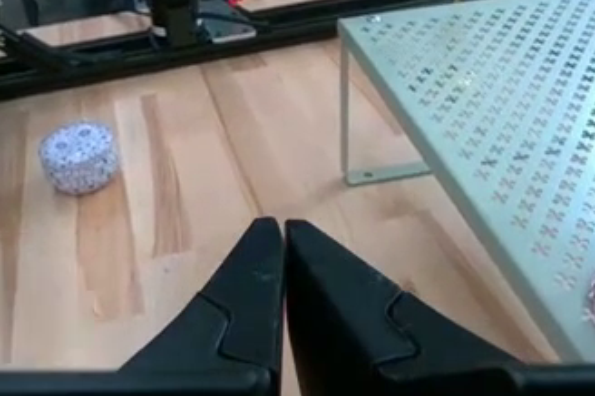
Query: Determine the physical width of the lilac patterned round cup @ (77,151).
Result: 6 centimeters
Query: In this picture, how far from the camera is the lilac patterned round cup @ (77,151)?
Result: 48 centimeters
